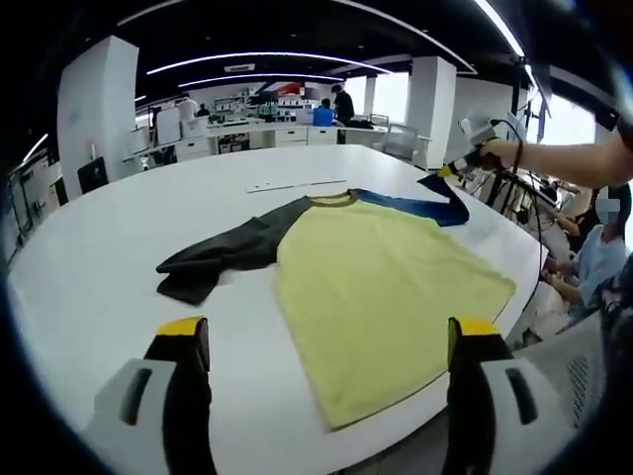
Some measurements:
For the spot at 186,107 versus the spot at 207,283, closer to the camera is the spot at 207,283.
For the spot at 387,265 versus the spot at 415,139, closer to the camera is the spot at 387,265.
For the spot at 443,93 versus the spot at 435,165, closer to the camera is the spot at 443,93.
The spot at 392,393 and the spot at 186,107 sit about 14.8 feet from each other.
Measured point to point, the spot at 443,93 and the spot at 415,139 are 6.9 feet apart.
